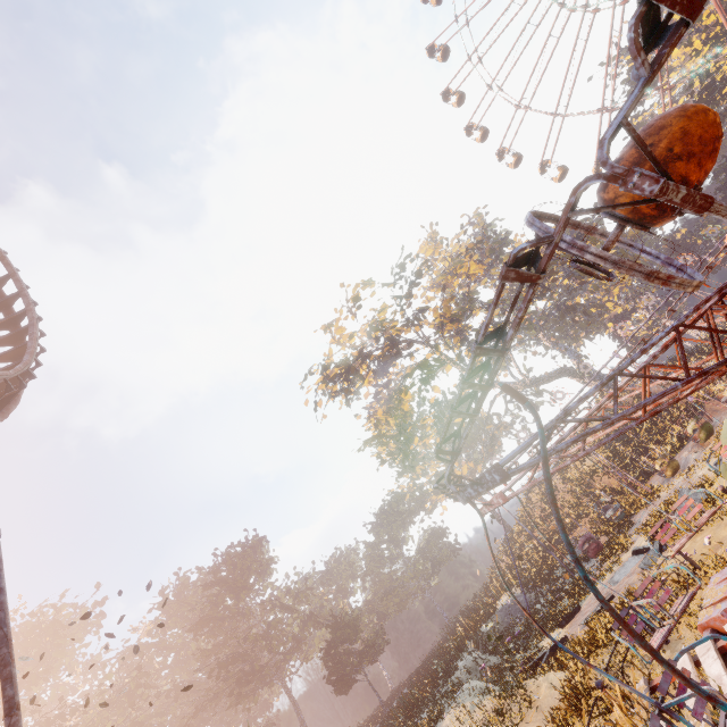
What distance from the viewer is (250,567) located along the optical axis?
1993 inches

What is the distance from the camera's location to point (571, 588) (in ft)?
55.4

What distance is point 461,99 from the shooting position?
44062 millimetres

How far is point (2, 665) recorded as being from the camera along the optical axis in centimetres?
471

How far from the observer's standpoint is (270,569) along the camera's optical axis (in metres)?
52.1

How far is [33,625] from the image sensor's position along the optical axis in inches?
1682

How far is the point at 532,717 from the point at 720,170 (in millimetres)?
58203

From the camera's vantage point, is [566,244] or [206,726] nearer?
[566,244]

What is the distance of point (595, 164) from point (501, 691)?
4180cm

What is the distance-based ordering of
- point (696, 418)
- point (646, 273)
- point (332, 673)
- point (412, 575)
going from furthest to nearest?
point (412, 575) > point (332, 673) > point (696, 418) > point (646, 273)

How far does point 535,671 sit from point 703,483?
9.14 metres

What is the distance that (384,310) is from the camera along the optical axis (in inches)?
1202

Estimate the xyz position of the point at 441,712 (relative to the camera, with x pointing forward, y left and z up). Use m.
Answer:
(14.21, -3.04, -13.66)

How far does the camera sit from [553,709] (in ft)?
27.1

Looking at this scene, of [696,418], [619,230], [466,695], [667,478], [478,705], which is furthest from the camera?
[667,478]

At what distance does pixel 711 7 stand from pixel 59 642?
133 metres

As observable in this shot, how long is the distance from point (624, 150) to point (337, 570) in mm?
68640

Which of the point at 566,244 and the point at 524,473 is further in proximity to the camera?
the point at 524,473

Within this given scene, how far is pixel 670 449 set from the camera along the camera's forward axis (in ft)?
76.0

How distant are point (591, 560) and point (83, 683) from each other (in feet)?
269

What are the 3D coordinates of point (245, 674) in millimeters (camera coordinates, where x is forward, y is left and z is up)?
(39562, 12796, -33814)

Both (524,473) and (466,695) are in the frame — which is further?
(466,695)

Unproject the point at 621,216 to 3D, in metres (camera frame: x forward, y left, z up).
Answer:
(1.99, -1.42, 0.81)
